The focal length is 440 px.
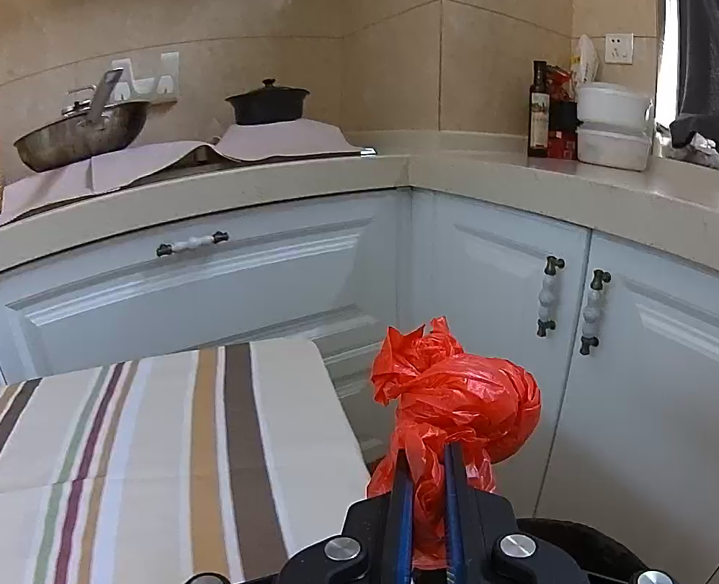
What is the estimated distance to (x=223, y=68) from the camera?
1083mm

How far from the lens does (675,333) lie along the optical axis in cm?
41.4

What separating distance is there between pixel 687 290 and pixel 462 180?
1.271ft

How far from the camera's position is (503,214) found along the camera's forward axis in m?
0.634

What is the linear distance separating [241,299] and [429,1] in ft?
2.456

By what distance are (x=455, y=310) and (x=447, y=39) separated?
1.918ft

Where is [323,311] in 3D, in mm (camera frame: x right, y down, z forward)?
(-68, 36, 828)

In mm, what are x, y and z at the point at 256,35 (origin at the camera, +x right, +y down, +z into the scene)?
(-317, -735, 1090)

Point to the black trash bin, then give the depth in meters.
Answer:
(573, 533), 0.391 meters

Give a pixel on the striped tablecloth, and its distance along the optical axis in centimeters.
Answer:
(60, 481), 28.2 centimeters

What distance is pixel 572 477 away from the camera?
59.3cm

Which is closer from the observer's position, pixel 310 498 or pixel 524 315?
pixel 310 498

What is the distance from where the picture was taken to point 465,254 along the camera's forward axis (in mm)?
736

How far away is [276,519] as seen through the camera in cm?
25.3

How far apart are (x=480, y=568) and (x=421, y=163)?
757 mm

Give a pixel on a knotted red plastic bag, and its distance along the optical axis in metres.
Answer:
[458, 401], 0.121 metres

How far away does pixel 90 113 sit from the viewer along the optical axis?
630 mm

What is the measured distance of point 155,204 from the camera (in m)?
0.609

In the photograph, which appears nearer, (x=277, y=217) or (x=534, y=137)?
(x=277, y=217)

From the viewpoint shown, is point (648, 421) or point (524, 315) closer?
point (648, 421)
